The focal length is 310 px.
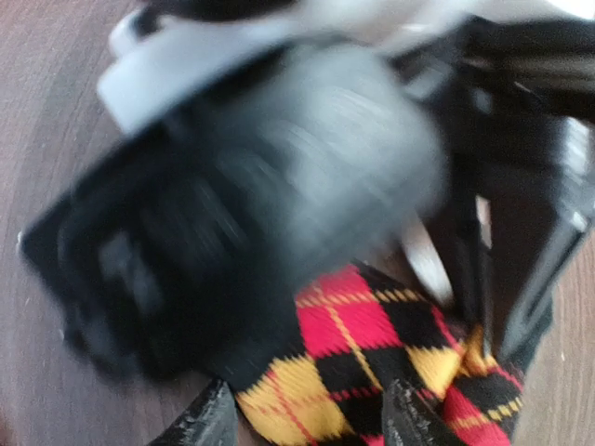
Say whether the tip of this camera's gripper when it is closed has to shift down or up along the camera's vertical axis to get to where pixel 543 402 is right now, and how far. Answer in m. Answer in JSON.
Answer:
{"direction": "down", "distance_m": 0.031}

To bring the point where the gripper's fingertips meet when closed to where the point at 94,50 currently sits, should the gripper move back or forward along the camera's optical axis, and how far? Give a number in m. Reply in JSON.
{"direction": "forward", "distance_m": 0.025}

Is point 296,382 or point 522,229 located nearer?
point 522,229

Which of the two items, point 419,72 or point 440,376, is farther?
point 440,376

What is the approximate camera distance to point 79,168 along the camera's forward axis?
0.108 metres

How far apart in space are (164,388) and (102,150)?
0.323 feet

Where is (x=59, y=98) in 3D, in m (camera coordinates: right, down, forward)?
(-0.121, -0.066, 0.112)

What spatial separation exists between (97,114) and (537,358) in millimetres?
232

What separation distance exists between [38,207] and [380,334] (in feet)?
0.490

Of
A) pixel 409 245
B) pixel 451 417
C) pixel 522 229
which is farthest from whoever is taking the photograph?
pixel 409 245

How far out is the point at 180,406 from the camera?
0.096m

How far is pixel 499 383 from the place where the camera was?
0.089 m

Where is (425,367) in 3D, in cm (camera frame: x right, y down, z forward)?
(4.1, 4.7, 9.6)

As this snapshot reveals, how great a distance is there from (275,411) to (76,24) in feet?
0.724

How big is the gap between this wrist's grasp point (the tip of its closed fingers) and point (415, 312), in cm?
4.6

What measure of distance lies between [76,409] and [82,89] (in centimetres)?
14.3

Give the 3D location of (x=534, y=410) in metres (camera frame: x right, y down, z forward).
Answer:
(0.111, 0.086, 0.107)

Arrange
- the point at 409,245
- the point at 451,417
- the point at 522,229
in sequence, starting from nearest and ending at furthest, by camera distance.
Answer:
1. the point at 522,229
2. the point at 451,417
3. the point at 409,245

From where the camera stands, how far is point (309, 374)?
96 millimetres

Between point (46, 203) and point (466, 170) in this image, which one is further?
point (46, 203)

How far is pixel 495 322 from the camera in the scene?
8.4 centimetres

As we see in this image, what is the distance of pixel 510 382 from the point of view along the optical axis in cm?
8.9

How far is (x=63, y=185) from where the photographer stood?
10.6cm

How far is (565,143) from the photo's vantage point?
0.139 ft

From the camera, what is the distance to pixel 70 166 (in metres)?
0.107

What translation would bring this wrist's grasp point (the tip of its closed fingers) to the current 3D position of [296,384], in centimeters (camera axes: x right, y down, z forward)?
(-0.4, -0.3, 0.2)

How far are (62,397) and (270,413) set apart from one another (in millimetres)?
88
